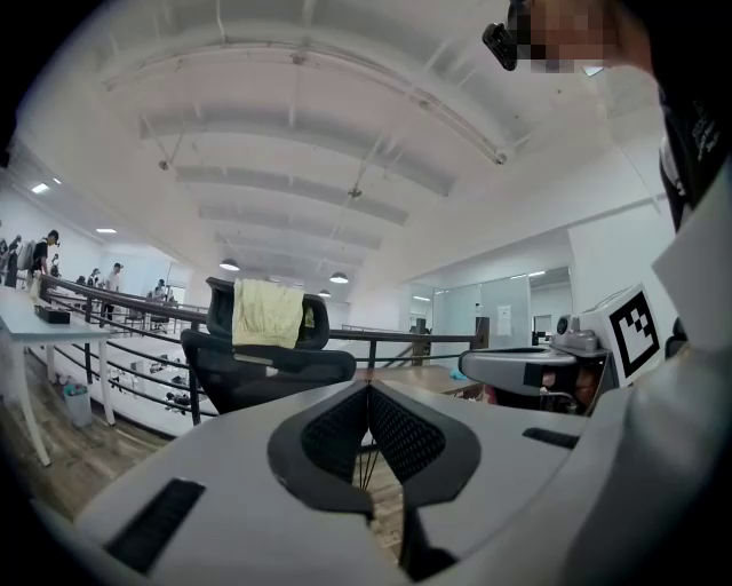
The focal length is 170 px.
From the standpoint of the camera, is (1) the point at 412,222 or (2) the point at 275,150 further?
(1) the point at 412,222

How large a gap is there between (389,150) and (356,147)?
488 mm

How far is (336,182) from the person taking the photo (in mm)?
2836

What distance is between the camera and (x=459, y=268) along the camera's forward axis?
9.950 ft

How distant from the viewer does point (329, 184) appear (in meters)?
2.887

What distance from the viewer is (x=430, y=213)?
3.161 m

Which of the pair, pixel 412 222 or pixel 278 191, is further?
pixel 412 222

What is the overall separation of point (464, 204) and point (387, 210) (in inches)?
63.69

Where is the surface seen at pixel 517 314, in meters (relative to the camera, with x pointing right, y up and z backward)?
(3.246, -0.418, -3.015)

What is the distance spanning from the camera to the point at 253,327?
0.253 metres

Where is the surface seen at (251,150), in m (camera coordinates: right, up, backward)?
(-1.862, 2.330, -1.984)

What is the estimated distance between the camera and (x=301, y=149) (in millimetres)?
2107

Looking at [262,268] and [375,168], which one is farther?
[262,268]

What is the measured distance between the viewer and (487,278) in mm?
3741

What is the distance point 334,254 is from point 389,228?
75.01 inches

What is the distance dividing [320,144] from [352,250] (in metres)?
3.048

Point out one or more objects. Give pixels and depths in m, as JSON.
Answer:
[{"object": "garment", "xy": [267, 314], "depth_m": 0.263}, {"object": "chair", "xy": [264, 364], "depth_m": 0.352}]

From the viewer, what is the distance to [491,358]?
0.129 metres
